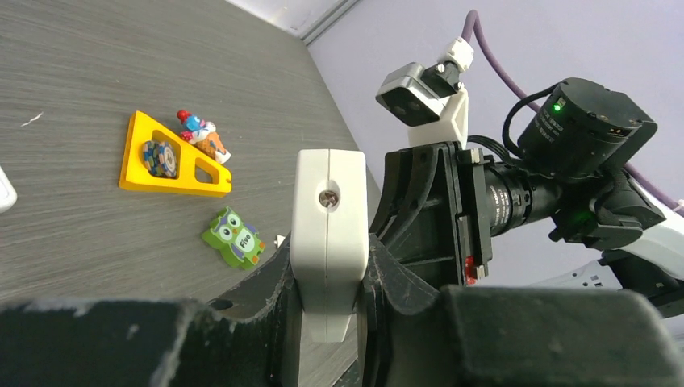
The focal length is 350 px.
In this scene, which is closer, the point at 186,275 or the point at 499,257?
the point at 186,275

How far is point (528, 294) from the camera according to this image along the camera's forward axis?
0.115 feet

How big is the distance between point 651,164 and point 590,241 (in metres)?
0.542

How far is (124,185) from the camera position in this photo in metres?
0.341

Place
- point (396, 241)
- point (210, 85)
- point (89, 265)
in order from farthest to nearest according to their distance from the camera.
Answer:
point (210, 85), point (89, 265), point (396, 241)

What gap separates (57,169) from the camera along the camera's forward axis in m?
0.304

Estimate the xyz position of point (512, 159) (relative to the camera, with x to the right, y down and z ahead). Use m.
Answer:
(0.136, -0.028, 0.277)

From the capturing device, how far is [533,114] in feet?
2.427

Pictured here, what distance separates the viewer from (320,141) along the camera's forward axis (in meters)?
0.742

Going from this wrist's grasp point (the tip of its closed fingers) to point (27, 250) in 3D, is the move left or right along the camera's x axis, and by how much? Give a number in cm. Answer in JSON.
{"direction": "left", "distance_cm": 23.6}

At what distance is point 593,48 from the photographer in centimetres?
68.8

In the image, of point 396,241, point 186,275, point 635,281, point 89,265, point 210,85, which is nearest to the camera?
point 396,241

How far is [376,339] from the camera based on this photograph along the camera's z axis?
8.3 cm

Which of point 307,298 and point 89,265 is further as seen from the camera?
point 89,265

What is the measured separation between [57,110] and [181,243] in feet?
0.564

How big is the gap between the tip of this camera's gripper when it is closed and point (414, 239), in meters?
0.098

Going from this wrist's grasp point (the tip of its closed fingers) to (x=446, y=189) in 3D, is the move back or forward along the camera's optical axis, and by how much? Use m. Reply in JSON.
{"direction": "forward", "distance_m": 0.078}

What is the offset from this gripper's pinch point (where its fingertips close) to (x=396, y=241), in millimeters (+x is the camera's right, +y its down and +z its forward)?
(39, 12, 77)

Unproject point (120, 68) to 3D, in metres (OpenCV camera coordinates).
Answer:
(-0.263, -0.149, 0.410)

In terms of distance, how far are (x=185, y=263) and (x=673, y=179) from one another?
0.840 m

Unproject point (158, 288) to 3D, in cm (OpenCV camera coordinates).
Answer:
(-17.3, 8.9, 32.7)

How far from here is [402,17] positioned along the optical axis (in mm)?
856

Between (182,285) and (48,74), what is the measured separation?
0.245 metres

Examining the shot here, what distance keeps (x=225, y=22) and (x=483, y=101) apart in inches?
22.40

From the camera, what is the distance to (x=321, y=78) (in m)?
0.922

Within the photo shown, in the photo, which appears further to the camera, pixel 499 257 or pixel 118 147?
pixel 499 257

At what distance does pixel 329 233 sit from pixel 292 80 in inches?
28.98
